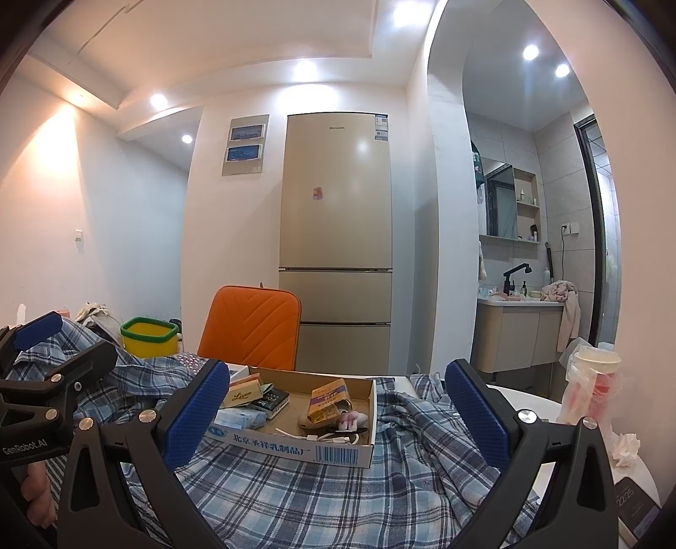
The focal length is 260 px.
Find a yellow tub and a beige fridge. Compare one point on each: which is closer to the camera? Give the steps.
Yellow tub: at (146, 338), depth ≈ 42.8 cm
Beige fridge: at (336, 201), depth ≈ 114.2 cm
Compare the depths: 42.8 < 114.2
Closer: yellow tub
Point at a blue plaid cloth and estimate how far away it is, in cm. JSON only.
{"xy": [426, 481], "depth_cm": 21.4}
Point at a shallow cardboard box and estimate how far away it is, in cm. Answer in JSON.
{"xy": [299, 384], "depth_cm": 44.0}
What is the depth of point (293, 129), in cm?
112.4
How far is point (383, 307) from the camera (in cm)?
116.1
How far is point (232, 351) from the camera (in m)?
0.67
